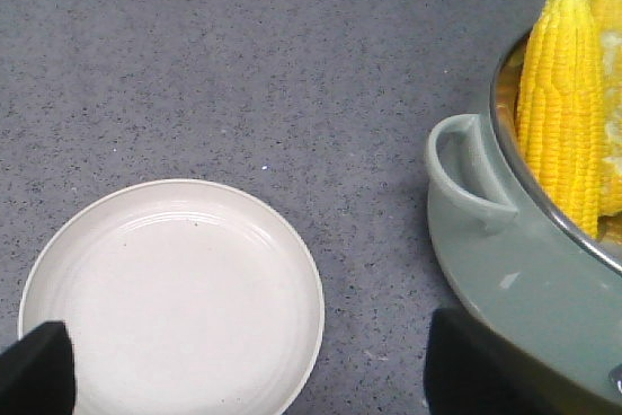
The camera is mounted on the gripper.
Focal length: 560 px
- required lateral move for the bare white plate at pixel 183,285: left
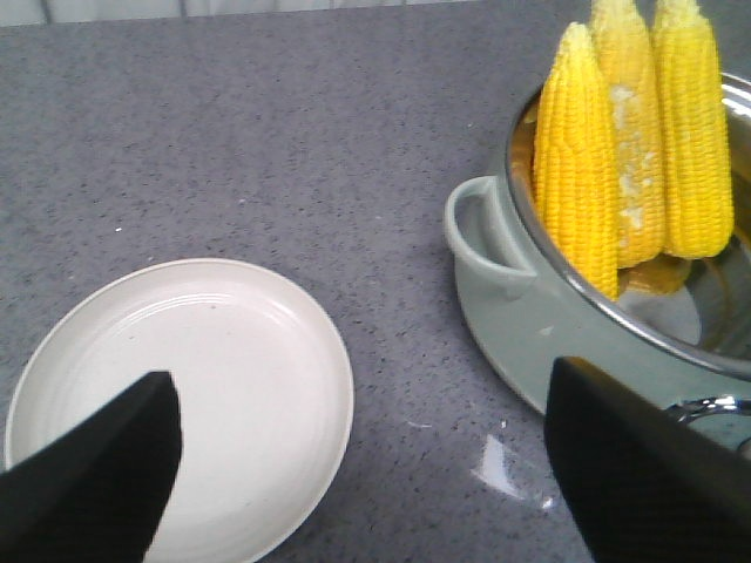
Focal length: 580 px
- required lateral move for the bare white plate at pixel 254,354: left
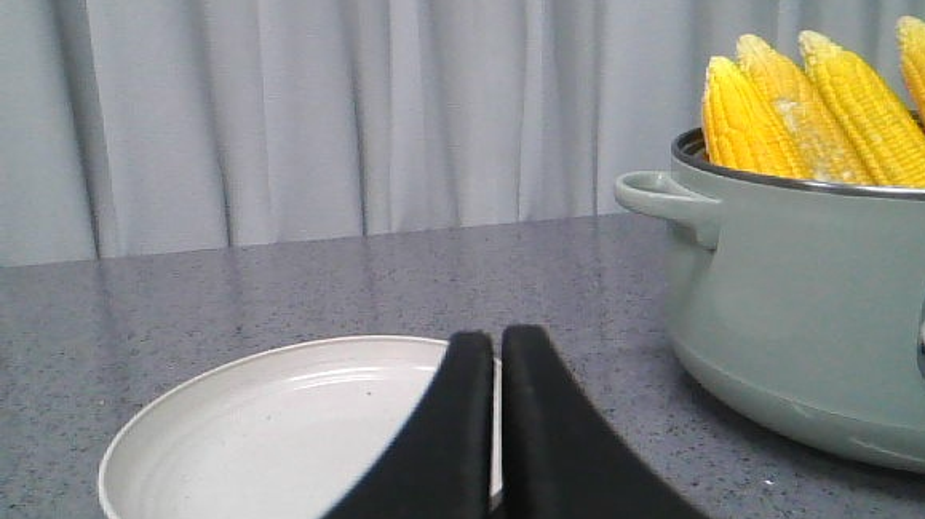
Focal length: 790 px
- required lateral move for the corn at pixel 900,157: right
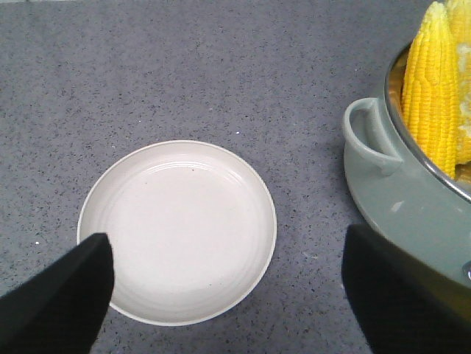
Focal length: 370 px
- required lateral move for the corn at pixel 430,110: right
